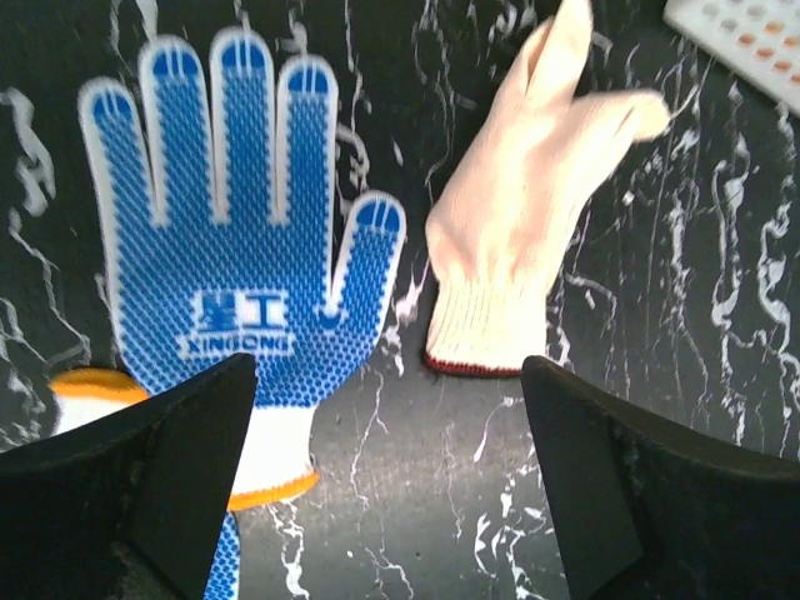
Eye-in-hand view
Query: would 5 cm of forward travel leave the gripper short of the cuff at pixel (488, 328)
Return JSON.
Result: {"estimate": true}
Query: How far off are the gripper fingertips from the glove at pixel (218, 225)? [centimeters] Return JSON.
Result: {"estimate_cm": 12.9}
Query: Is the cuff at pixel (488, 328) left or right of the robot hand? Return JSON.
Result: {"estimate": "right"}
